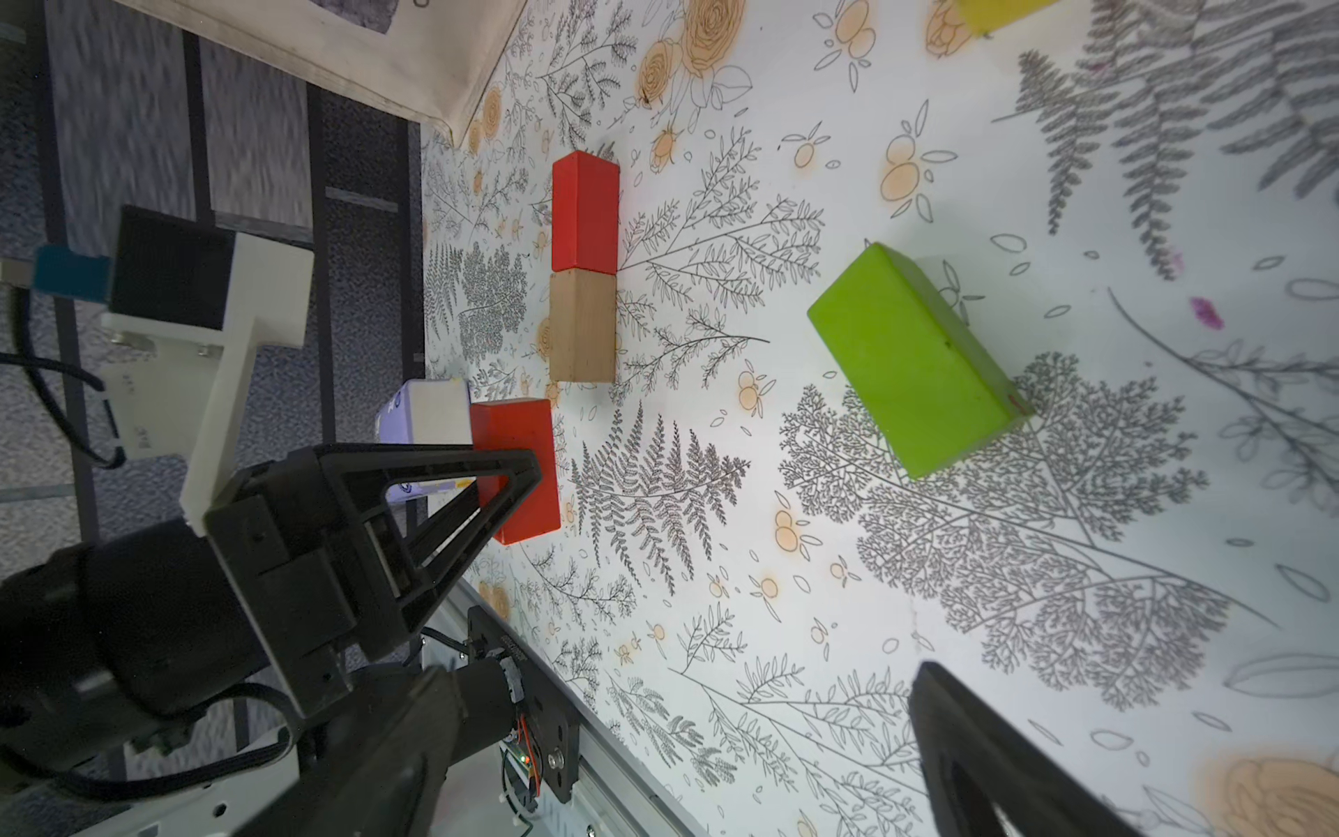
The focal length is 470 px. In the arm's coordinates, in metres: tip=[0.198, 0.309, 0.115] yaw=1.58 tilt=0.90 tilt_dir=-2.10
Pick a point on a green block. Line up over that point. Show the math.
Green block: pixel (936, 393)
Spot straight below the gripper: (901, 565)
Gap right in the picture ≈ 0.020 m
Gap up in the picture ≈ 0.057 m
Picture right, in the arm's axes = (cos(yaw), sin(yaw)) = (cos(1.58), sin(1.58)) = (-0.009, 1.000)
Picture up, in the arm's axes = (-sin(yaw), cos(yaw)) = (-1.000, -0.009)
Move = gap right × picture right + gap up × picture up = 0.020 × (-0.009, 1.000) + 0.057 × (-1.000, -0.009) = (-0.057, 0.019) m
New position = tip + move = (0.198, 0.309) + (-0.057, 0.019) = (0.141, 0.328) m
Length of the move = √((-0.057)² + 0.019²) = 0.060 m
Lined up already (within 0.02 m)? 0.060 ≥ 0.02, so no
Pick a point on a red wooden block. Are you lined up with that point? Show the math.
Red wooden block: pixel (583, 176)
Spot straight below the gripper: (901, 565)
Gap right in the picture ≈ -0.164 m
Gap up in the picture ≈ 0.169 m
Picture right, in the arm's axes = (cos(yaw), sin(yaw)) = (cos(1.58), sin(1.58)) = (-0.009, 1.000)
Picture up, in the arm's axes = (-sin(yaw), cos(yaw)) = (-1.000, -0.009)
Move = gap right × picture right + gap up × picture up = -0.164 × (-0.009, 1.000) + 0.169 × (-1.000, -0.009) = (-0.168, -0.166) m
New position = tip + move = (0.198, 0.309) + (-0.168, -0.166) = (0.030, 0.143) m
Length of the move = √((-0.168)² + (-0.166)²) = 0.236 m
Lined up (within 0.02 m)? 0.236 ≥ 0.02, so no
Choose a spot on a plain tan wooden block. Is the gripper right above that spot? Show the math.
Plain tan wooden block: pixel (583, 291)
Spot straight below the gripper: (901, 565)
Gap right in the picture ≈ -0.168 m
Gap up in the picture ≈ 0.110 m
Picture right, in the arm's axes = (cos(yaw), sin(yaw)) = (cos(1.58), sin(1.58)) = (-0.009, 1.000)
Picture up, in the arm's axes = (-sin(yaw), cos(yaw)) = (-1.000, -0.009)
Move = gap right × picture right + gap up × picture up = -0.168 × (-0.009, 1.000) + 0.110 × (-1.000, -0.009) = (-0.108, -0.169) m
New position = tip + move = (0.198, 0.309) + (-0.108, -0.169) = (0.090, 0.140) m
Length of the move = √((-0.108)² + (-0.169)²) = 0.201 m
Lined up (within 0.02 m)? 0.201 ≥ 0.02, so no
